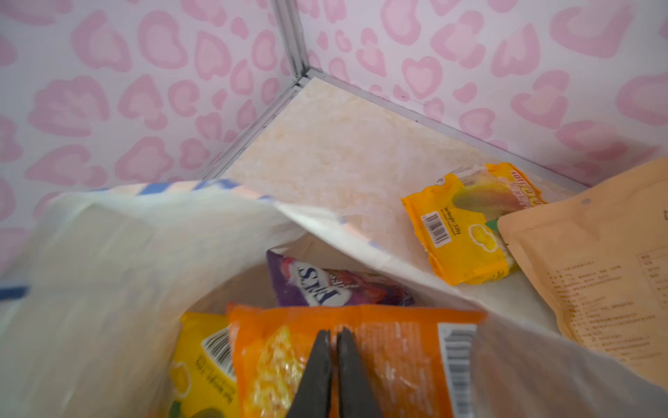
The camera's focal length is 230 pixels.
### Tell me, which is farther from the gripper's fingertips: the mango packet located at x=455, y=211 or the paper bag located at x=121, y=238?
mango packet

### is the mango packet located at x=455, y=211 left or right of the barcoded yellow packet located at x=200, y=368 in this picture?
right

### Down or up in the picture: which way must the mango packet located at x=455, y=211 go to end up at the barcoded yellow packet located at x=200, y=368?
down

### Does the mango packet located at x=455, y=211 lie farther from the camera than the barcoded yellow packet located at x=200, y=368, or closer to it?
farther

